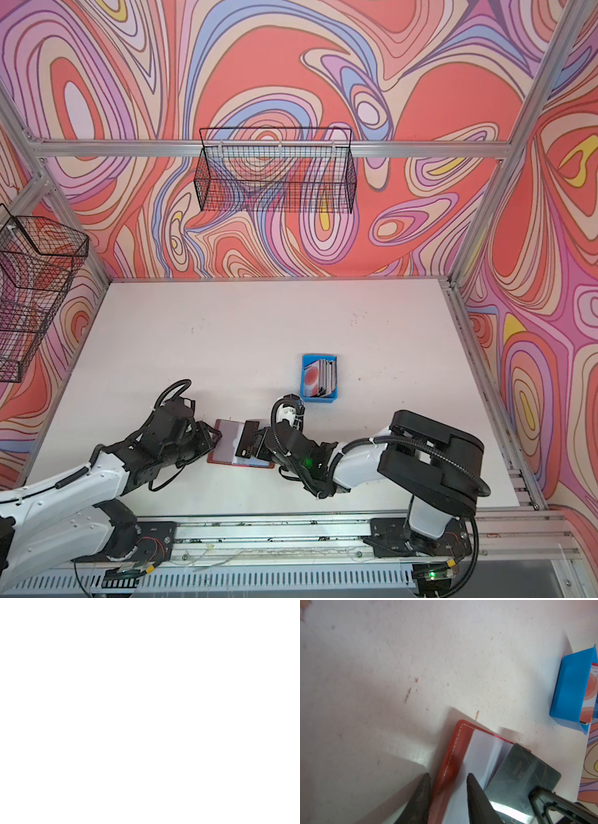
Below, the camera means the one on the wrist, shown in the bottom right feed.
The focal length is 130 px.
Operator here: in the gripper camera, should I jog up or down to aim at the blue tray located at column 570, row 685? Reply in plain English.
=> Shift up.
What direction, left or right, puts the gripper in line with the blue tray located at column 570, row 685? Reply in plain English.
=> Right, as far as I can tell.
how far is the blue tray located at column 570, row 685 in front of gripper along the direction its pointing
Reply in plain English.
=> 14.2 cm ahead.
